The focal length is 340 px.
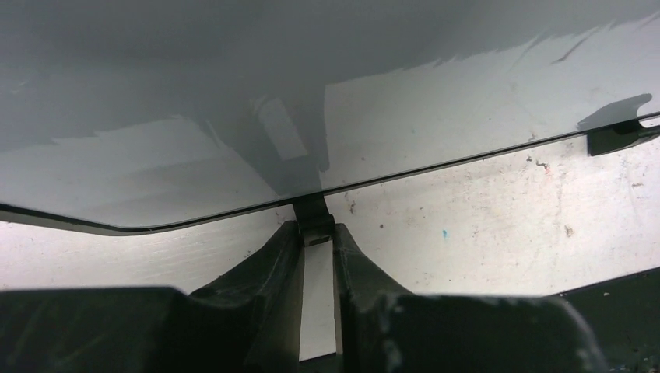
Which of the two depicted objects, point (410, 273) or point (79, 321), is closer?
point (79, 321)

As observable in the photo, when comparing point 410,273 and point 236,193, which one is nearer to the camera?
point 236,193

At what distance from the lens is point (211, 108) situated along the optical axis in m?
0.068

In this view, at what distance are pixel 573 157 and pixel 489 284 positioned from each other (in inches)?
3.20

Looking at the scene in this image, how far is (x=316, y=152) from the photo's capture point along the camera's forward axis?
3.98 inches

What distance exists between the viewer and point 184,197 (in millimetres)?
111

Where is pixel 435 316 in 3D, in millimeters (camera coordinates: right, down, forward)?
(10, 12, 33)

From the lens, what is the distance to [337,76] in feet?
0.218

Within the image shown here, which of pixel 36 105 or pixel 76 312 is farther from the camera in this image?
pixel 36 105

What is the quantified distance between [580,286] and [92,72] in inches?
9.73

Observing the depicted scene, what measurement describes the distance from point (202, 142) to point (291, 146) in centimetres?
2.4

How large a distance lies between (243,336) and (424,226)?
129 millimetres

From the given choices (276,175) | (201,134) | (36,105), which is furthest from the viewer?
(276,175)

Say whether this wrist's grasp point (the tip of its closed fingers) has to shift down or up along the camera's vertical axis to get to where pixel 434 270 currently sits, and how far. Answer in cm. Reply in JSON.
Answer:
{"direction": "down", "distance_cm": 2.4}

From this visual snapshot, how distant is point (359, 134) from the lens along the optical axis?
95 millimetres

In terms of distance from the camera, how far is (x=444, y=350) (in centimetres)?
3.1

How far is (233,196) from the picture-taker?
0.123 metres

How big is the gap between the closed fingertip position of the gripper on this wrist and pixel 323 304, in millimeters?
40

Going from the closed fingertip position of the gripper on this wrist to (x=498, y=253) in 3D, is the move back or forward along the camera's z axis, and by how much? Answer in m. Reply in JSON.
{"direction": "forward", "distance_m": 0.030}

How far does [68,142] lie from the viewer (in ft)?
0.222

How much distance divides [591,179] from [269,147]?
0.186 meters

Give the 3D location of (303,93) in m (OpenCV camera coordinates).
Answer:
(-0.005, -0.020, 0.070)

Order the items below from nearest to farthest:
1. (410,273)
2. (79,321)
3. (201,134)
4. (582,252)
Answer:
(79,321) → (201,134) → (410,273) → (582,252)

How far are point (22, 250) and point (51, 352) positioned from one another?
13.6cm

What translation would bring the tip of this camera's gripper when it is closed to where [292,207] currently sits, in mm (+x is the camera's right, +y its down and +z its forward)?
(-11, -10, 0)

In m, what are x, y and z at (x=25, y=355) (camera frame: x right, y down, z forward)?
(-0.028, 0.015, 0.031)

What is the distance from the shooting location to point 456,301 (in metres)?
0.034
